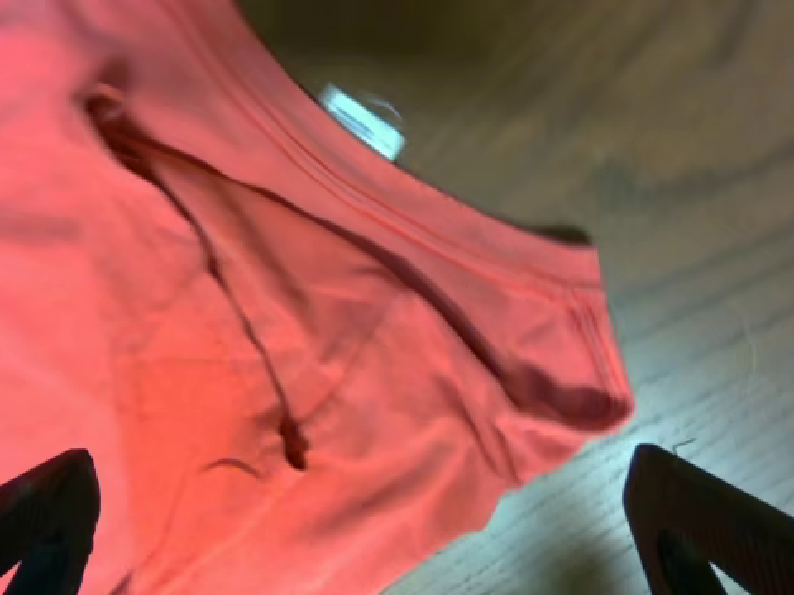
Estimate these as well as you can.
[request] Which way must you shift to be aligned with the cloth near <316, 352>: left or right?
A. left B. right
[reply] A
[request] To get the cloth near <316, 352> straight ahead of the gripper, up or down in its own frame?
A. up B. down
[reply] B
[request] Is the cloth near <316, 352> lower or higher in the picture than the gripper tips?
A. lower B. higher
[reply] B
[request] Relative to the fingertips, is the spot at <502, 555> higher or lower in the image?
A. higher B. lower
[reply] B
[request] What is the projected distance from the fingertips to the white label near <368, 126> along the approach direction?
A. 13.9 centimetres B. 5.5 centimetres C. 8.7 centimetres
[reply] A
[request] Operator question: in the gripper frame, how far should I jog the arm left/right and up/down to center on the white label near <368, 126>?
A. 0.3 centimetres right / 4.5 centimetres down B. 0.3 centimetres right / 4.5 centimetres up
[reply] B
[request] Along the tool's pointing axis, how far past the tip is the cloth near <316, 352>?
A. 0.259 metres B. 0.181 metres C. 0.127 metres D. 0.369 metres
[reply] C
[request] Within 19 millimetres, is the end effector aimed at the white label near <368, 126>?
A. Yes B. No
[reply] B
